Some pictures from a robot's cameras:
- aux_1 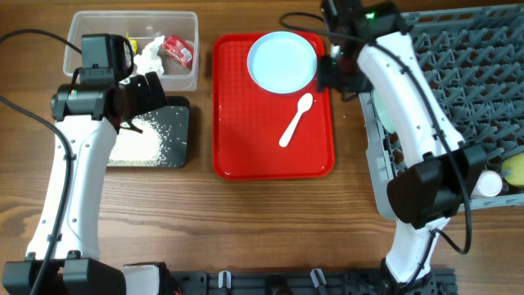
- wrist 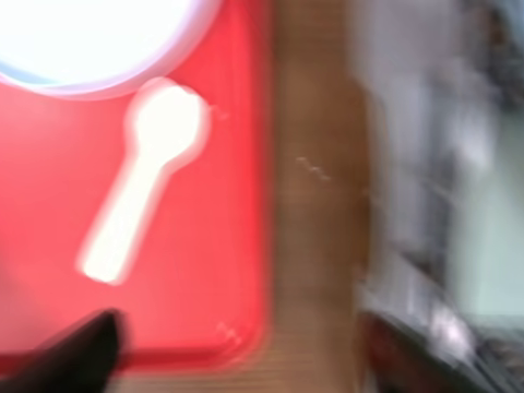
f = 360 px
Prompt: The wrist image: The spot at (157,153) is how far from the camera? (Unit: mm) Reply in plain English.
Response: The camera's distance to the spot at (157,153) comes out to 246mm.

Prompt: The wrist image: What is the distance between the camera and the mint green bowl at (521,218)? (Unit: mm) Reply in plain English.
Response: The mint green bowl at (521,218) is at a depth of 273mm.

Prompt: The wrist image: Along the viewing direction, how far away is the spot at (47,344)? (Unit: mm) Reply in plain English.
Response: The spot at (47,344) lies at roughly 285mm from the camera.

